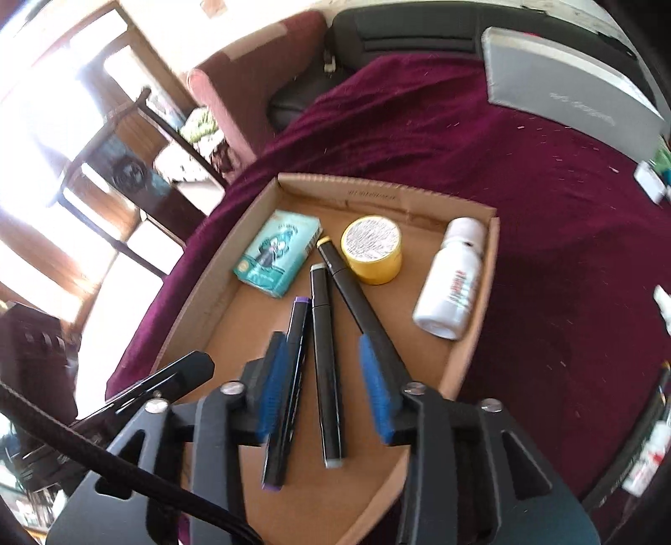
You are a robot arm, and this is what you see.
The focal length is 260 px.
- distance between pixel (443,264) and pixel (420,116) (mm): 230
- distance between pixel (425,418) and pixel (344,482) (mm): 113
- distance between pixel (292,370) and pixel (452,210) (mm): 155
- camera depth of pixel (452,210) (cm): 15.8
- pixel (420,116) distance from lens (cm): 26.2
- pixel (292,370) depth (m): 0.164
